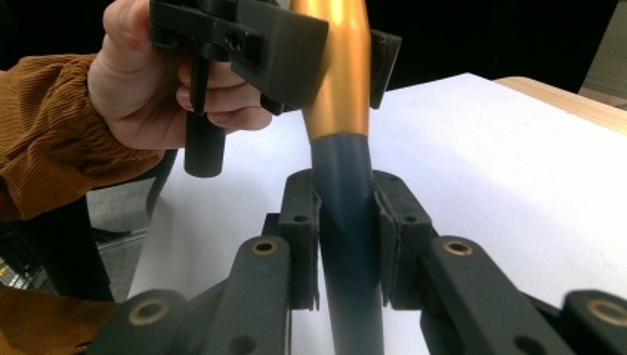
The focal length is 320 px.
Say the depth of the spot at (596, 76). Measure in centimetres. 126.8
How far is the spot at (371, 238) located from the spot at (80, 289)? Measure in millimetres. 511
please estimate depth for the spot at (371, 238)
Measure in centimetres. 8.1
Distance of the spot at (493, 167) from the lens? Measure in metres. 0.322
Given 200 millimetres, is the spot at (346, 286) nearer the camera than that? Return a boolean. true
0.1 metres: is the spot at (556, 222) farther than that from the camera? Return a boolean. true
